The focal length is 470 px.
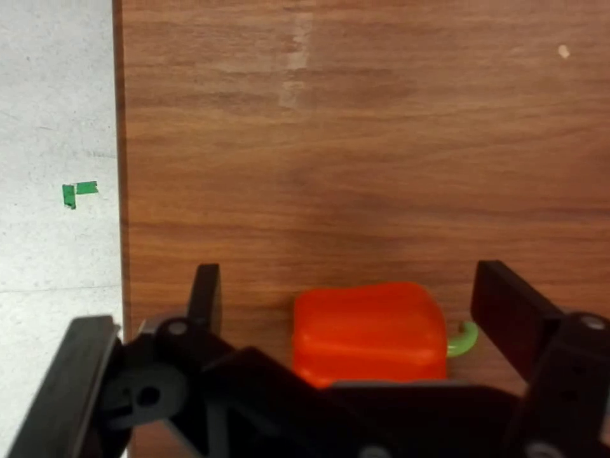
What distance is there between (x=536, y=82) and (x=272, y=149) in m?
0.12

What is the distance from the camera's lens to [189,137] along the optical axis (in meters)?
0.20

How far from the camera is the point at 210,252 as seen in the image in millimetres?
203

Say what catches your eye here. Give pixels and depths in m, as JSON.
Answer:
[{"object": "pepper", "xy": [367, 334], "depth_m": 0.171}]

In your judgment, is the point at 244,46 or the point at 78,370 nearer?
the point at 78,370

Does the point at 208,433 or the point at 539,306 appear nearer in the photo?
the point at 208,433

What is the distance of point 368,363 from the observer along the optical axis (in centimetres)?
17.0

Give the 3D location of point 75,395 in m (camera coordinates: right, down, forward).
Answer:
(-0.044, 0.032, 0.086)

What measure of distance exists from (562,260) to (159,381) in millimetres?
185

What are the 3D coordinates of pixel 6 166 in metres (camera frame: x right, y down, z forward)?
(-0.582, -0.121, 0.862)

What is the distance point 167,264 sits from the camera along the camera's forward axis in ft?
0.66

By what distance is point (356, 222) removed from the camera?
20.8cm

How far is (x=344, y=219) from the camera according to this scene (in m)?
0.21

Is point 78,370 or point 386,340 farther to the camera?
point 386,340

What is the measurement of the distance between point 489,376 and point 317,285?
0.09m

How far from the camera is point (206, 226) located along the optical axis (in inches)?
7.95

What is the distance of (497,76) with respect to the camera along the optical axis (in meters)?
0.21

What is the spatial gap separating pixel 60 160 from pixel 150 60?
2.613 ft
